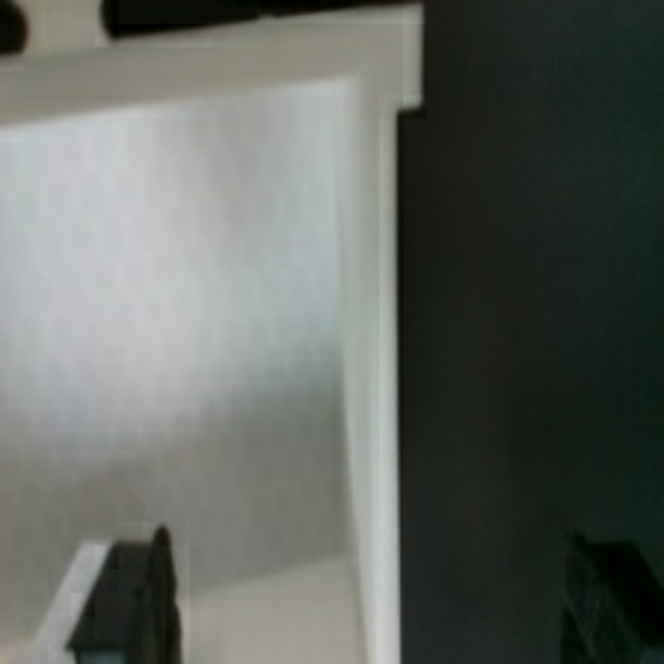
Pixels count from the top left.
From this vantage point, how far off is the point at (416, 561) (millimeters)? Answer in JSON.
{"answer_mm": 145}

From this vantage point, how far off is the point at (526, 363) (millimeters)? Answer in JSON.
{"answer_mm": 137}

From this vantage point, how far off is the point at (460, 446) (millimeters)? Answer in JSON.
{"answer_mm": 139}

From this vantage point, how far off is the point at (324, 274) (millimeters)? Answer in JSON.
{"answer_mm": 122}

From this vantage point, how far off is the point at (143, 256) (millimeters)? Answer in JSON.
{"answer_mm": 115}

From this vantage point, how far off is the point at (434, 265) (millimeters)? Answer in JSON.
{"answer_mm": 127}

